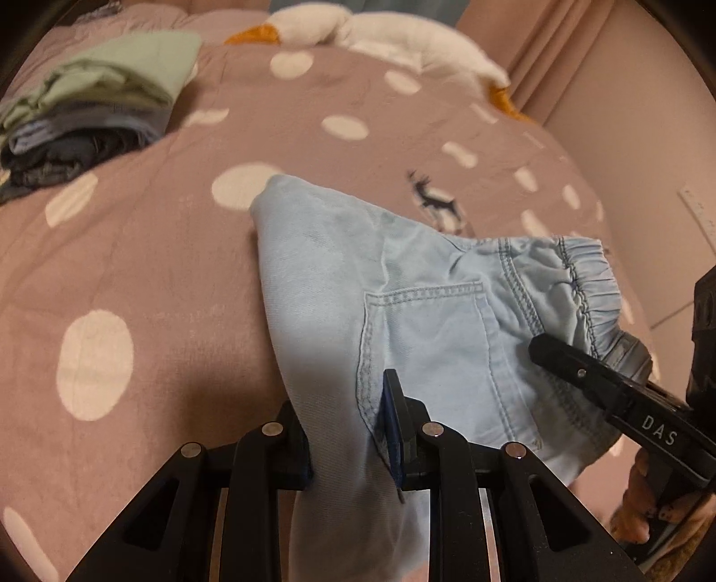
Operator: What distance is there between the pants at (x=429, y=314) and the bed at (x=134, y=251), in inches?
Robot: 8.1
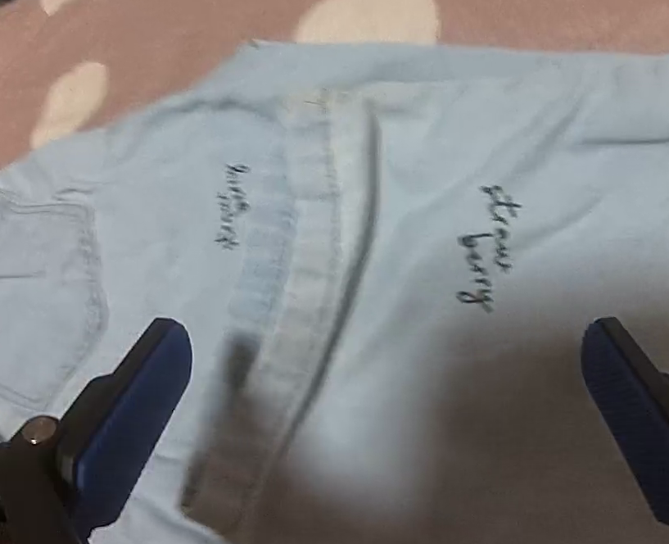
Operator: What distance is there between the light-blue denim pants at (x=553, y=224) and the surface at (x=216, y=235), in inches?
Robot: 4.6
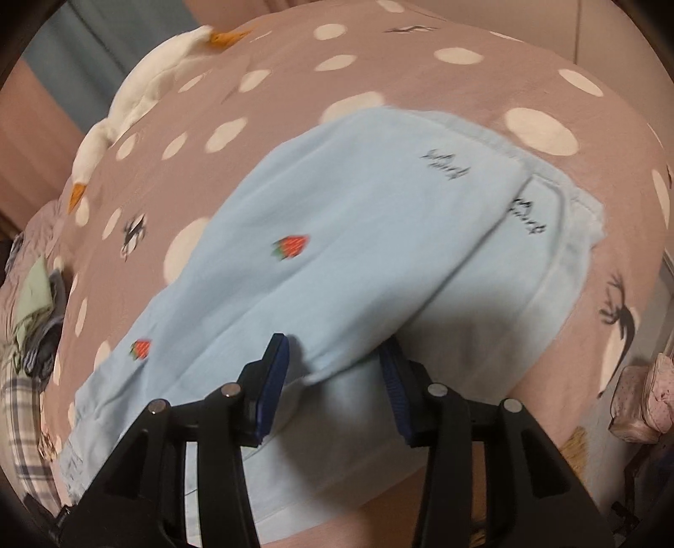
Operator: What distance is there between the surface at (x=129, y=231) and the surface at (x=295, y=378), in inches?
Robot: 14.6
